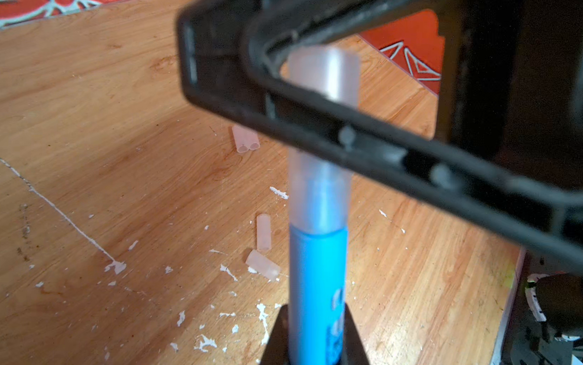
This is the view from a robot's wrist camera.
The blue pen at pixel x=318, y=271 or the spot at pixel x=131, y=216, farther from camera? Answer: The spot at pixel x=131, y=216.
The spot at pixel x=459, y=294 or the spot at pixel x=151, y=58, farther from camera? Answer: The spot at pixel x=151, y=58.
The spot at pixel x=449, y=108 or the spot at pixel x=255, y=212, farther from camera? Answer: The spot at pixel x=255, y=212.
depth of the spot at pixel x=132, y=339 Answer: 0.219 m.
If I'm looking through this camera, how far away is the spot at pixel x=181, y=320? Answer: 0.230 m.
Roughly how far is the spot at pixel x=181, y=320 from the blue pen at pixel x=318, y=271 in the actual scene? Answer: 0.228 m.
